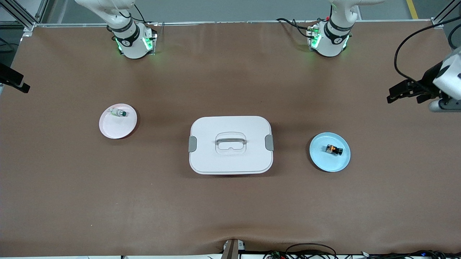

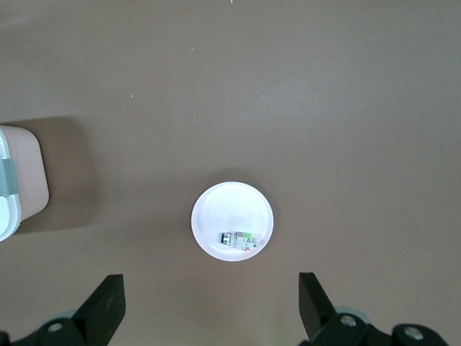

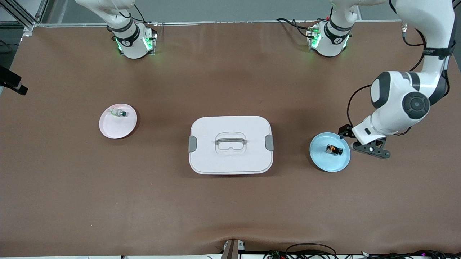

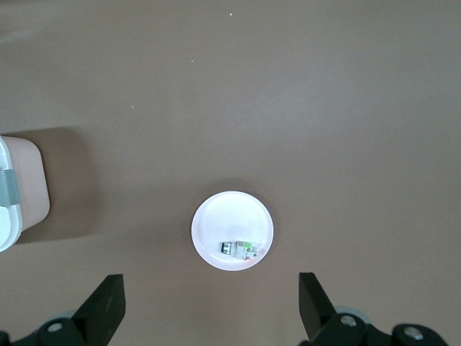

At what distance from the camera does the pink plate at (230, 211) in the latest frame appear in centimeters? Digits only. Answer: 67.2
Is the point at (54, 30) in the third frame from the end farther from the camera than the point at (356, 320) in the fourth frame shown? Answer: Yes.
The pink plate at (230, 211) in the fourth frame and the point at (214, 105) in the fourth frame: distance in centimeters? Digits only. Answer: 24.0
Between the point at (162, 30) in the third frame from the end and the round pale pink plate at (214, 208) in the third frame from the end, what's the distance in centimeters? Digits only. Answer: 40.5
